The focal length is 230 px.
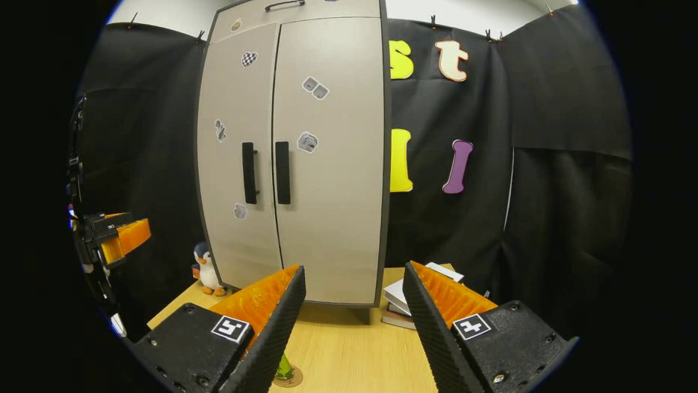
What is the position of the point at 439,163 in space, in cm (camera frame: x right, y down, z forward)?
(42.0, -17.0, 98.8)

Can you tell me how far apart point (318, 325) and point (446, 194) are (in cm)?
85.3

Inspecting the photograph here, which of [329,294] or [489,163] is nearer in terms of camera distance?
[329,294]

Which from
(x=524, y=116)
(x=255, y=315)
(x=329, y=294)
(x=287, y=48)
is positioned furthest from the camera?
(x=524, y=116)

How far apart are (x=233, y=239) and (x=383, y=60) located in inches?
24.66

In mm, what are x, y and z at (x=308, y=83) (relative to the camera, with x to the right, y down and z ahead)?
(-87, -274, 421)

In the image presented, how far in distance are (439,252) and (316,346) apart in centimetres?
85.2

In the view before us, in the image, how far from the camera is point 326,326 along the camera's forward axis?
0.59 meters

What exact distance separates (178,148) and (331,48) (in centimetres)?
100.5

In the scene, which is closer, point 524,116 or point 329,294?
point 329,294

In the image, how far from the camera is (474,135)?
0.94 m

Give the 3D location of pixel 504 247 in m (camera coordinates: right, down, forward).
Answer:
(0.894, 0.343, 1.030)

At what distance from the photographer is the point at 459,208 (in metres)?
1.04

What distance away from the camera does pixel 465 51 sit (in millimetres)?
810

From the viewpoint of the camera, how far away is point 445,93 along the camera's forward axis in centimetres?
89.5

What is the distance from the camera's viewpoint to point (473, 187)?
3.305ft

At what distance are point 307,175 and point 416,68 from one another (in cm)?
85.5

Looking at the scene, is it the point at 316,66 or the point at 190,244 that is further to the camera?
the point at 190,244

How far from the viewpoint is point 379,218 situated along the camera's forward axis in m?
0.50

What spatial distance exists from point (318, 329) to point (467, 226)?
912 mm

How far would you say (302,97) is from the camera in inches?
16.91

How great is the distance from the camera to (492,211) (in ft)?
3.37

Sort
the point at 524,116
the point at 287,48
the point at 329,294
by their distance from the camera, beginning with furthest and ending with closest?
the point at 524,116, the point at 329,294, the point at 287,48
